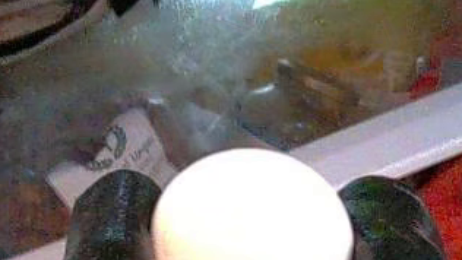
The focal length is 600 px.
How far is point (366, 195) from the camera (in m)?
0.091
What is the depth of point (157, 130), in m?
0.380
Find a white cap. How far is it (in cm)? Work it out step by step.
Pixel: (252, 228)
Endpoints: (155, 253), (350, 253)
Size in pixels = 350 - 155 = 195 px
Physical size ≈ 2.7 cm
Distance = focal length × physical size / size in pixels = 600 × 2.7 / 195 = 8.3 cm
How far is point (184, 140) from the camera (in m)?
0.392
